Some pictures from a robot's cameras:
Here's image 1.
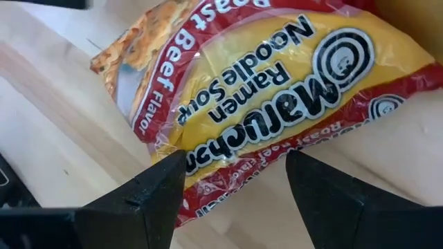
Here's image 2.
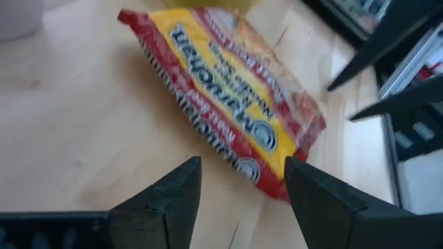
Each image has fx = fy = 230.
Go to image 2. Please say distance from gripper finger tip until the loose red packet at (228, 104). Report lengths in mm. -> 43
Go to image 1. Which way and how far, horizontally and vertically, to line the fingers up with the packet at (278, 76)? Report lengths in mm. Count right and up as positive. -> [12, 42]
